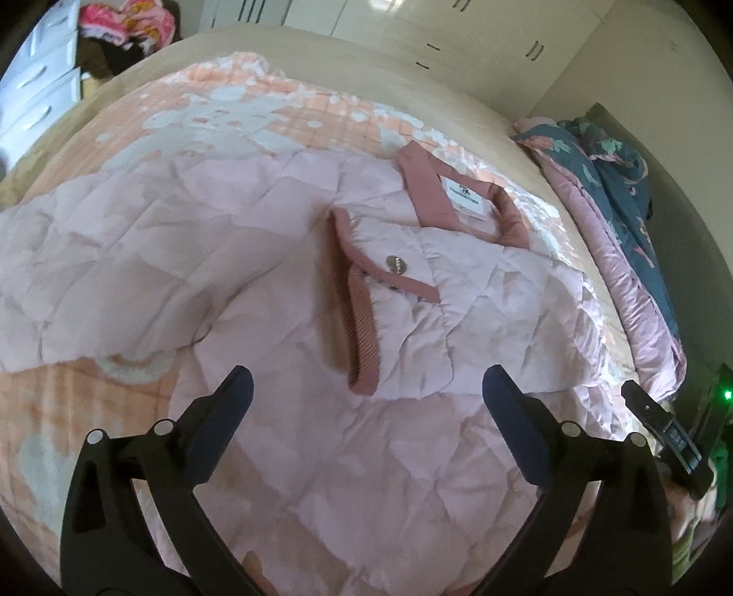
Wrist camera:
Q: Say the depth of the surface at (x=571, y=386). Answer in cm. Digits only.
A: 24.8
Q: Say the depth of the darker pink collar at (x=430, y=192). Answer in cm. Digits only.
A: 31.0
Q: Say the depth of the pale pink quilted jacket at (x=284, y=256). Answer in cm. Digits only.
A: 19.3
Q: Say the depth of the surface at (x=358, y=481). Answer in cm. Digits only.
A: 14.6
